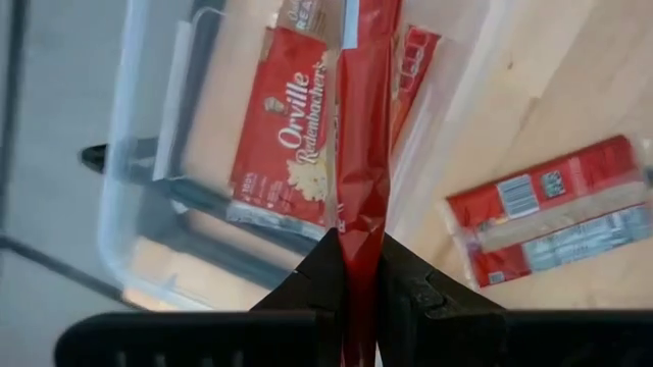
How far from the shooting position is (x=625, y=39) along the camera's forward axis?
0.892ft

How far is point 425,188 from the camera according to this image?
1.074ft

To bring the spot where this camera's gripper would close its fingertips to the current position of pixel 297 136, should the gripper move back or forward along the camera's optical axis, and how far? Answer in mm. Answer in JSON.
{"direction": "forward", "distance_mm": 115}

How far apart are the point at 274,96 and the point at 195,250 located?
227mm

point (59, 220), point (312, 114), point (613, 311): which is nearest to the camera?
point (613, 311)

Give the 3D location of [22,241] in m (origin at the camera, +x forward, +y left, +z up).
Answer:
(1.496, 1.400, -0.247)

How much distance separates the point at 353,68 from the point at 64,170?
5.586 feet

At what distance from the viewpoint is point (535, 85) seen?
290 millimetres

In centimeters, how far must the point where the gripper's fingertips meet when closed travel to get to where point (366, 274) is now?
3.1

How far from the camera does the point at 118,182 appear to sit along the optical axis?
0.679 ft

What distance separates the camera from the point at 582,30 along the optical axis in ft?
0.901

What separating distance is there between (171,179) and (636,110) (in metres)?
0.448

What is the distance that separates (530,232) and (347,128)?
0.308 metres

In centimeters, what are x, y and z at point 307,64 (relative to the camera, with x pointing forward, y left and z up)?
(21.1, 1.4, 7.8)

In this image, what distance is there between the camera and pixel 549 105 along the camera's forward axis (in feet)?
0.960

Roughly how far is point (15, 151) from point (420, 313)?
6.168 ft

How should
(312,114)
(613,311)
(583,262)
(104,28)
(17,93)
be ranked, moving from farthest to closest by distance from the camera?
(17,93) → (104,28) → (583,262) → (312,114) → (613,311)

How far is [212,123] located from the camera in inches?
13.41

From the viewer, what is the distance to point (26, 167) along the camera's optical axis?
138.9 cm

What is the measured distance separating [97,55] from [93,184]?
51.2 cm

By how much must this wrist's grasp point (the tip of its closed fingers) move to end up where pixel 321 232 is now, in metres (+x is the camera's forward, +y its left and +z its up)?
(0.140, 0.016, -0.016)

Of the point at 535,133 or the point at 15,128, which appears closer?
the point at 535,133

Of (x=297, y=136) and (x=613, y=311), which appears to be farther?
(x=297, y=136)

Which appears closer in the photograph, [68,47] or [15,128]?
[68,47]

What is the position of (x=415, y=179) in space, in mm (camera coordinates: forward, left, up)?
(327, -85, 7)

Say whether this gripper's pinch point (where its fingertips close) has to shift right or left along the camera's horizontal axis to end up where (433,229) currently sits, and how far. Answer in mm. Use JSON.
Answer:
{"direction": "right", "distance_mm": 96}

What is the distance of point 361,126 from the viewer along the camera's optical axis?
0.075 metres
